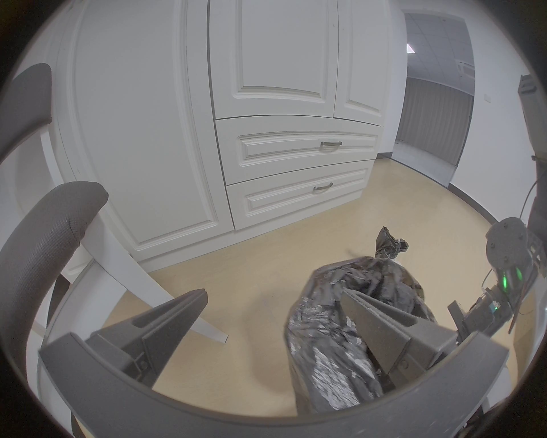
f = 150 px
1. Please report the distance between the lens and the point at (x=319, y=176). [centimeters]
Roughly 57.3 centimeters.
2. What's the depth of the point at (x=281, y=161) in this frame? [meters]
Roughly 0.452 meters.
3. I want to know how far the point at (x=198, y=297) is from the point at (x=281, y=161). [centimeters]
Roughly 44.5 centimeters.
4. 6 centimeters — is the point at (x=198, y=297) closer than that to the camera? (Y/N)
N.
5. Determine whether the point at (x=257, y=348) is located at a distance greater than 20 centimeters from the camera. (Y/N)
Y.
